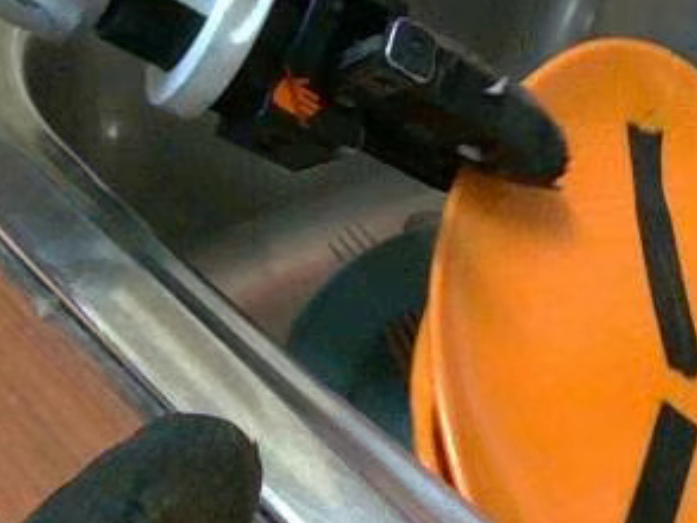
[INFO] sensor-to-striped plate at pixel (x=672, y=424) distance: 0.292 metres
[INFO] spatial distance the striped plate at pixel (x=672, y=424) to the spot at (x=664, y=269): 0.059 metres
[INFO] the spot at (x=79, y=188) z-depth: 0.241 metres
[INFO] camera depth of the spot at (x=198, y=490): 0.087 metres
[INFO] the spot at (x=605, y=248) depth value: 0.315 metres
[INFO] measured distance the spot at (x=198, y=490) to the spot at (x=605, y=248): 0.251 metres
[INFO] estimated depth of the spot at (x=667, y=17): 0.488 metres
